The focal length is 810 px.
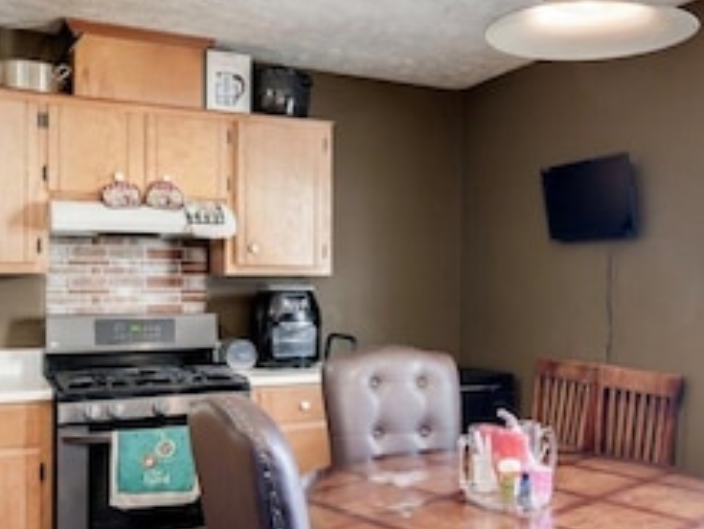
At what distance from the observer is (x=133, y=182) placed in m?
3.72

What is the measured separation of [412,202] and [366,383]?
2.18 m

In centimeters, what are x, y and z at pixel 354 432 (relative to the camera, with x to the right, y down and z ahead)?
(2, 56, 269)

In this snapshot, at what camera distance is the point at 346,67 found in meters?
4.41

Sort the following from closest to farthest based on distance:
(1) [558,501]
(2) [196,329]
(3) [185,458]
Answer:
(1) [558,501] < (3) [185,458] < (2) [196,329]

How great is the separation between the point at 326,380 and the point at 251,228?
4.67 feet

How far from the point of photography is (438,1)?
3323 mm

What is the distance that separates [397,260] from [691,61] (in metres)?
2.02

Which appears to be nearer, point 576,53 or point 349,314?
point 576,53

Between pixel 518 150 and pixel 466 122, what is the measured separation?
59 centimetres

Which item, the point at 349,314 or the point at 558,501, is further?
the point at 349,314

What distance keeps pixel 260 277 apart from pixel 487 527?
2.69m

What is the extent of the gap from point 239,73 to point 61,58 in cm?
82

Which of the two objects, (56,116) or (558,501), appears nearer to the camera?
(558,501)

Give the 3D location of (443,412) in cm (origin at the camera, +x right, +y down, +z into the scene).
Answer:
(33, 53, 285)

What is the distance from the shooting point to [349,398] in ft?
8.90

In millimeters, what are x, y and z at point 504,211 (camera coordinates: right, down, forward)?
(858, -294, 4477)

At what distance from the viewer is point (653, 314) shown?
3.39 metres

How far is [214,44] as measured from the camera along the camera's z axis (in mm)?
3956

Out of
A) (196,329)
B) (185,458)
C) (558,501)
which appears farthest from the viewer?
(196,329)

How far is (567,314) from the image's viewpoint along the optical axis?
12.9 ft

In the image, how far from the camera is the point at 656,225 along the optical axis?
338 cm

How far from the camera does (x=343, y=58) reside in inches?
167
